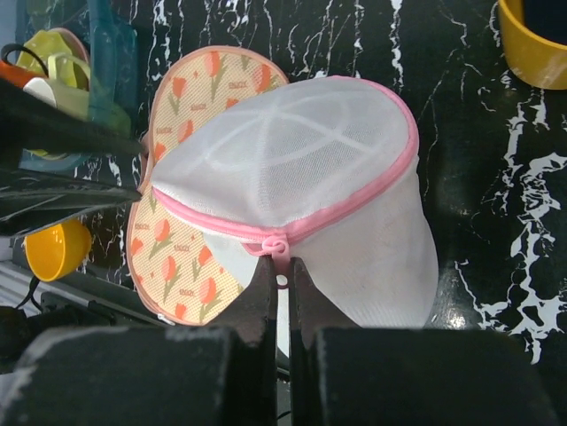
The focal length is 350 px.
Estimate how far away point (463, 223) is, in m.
0.29
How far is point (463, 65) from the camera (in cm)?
29.1
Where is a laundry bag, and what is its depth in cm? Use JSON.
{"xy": [302, 172], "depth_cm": 15.9}
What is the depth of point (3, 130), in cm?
18.2
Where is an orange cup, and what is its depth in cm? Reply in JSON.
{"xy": [56, 250], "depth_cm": 54.5}
